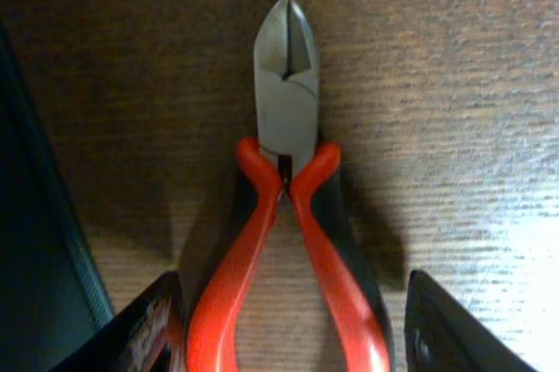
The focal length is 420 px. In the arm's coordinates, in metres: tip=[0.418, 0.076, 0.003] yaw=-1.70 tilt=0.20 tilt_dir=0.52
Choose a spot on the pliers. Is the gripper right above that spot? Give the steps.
Pliers: at (284, 163)
Spot straight below the gripper: (303, 269)
Error right in the picture ≈ -0.005 m
Error up in the picture ≈ 0.029 m
Picture right, in the arm's axes = (cos(yaw), sin(yaw)) = (cos(-1.70), sin(-1.70)) = (-0.129, -0.992)
Picture up, in the arm's axes = (-sin(yaw), cos(yaw)) = (0.992, -0.129)
Move = error right × picture right + error up × picture up = -0.005 × (-0.129, -0.992) + 0.029 × (0.992, -0.129) = (0.029, 0.001) m
Target = tip + move = (0.418, 0.076) + (0.029, 0.001) = (0.447, 0.077) m
Length of the move = √(0.029² + 0.001²) = 0.029 m
Lined up (within 0.02 m)? 0.029 ≥ 0.02, so no
